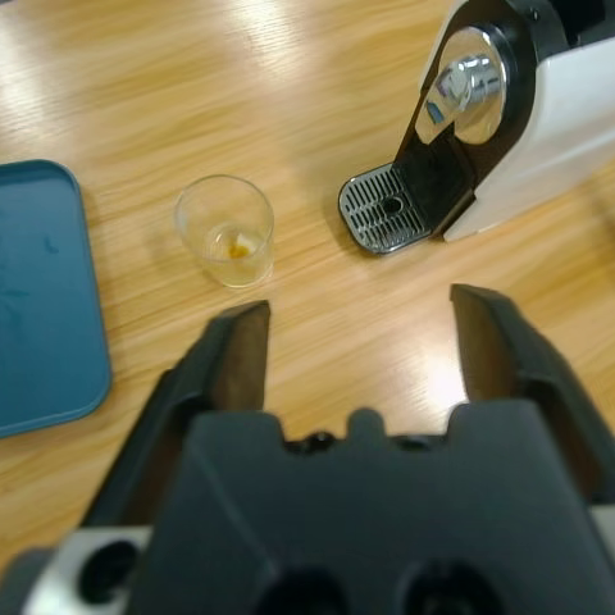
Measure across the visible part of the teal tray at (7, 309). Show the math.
Real size ≈ 23.9 cm
Edge pixels: (23, 163), (23, 432)
Apparent size = 432 − 163 = 269 px
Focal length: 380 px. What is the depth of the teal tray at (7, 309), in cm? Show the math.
Depth = focal length × real size / apparent size = 380 × 23.9 / 269 = 33.8 cm
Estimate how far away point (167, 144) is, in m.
0.373
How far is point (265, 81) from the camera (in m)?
0.401
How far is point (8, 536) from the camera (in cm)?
30.1
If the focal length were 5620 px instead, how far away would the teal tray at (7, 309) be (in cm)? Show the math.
Depth = focal length × real size / apparent size = 5620 × 23.9 / 269 = 499.3 cm
